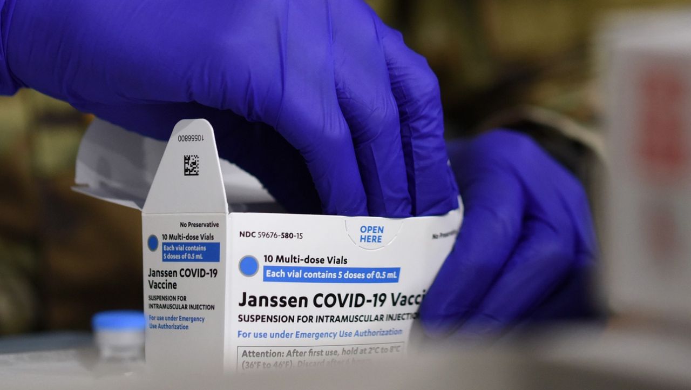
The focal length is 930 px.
(1) The vaccine box near (257,260) from the blue nitrile glove near (511,242), distance in cm?
Solution: roughly 8.9 cm
(2) Say which is more distant from the camera: the blue nitrile glove near (511,242) or the vaccine box near (257,260).
Solution: The blue nitrile glove, it's more distant.
(3) Length of the blue vial cap near (119,320) (longest side) in cm?
Solution: Roughly 1.5 cm.
(4) Tell me the width of the small vial near (120,334) in the real world. Report lengths in cm.
Solution: About 1.6 cm, judging by the image.
(5) What's the z-distance of the blue vial cap near (119,320) from the camera in cm?
Solution: It's roughly 26.1 cm from the lens.
